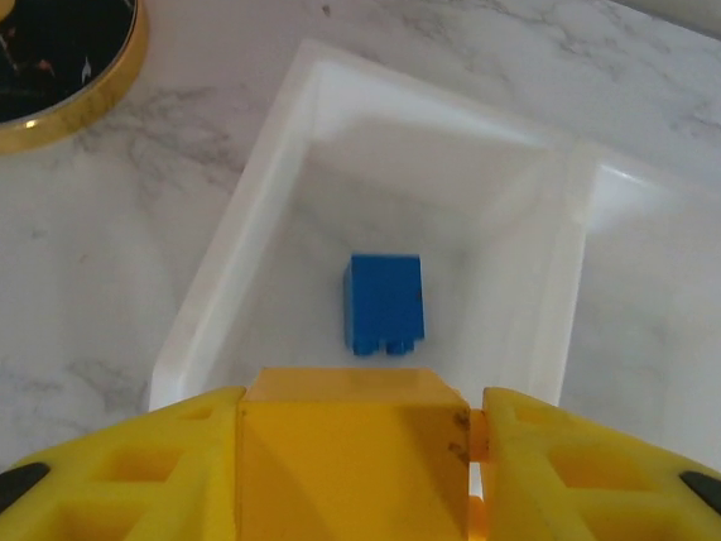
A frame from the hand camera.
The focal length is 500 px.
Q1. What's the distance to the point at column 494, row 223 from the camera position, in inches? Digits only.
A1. 9.2

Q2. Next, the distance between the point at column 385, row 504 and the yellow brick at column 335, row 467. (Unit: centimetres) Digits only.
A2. 1.0

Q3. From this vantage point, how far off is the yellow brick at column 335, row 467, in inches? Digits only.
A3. 3.1

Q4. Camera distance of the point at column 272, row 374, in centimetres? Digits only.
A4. 10.9

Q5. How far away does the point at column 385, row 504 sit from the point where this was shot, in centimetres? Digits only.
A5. 8.0

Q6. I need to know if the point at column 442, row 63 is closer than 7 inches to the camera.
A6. Nope

